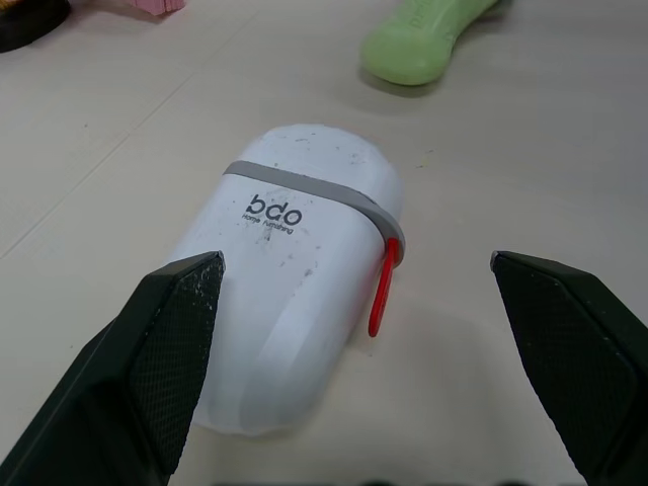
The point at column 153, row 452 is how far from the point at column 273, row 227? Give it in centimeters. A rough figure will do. approx. 7 cm
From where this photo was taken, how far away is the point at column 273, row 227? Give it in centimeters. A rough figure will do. approx. 12 cm
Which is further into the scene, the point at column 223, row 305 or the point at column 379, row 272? the point at column 379, row 272
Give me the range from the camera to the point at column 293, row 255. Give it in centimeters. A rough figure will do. approx. 12 cm
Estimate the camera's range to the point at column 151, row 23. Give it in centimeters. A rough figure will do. approx. 31 cm
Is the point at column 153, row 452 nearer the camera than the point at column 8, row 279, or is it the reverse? the point at column 153, row 452
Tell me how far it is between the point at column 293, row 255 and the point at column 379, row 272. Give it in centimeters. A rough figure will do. approx. 3 cm
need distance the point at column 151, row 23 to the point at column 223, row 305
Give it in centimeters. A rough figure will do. approx. 29 cm
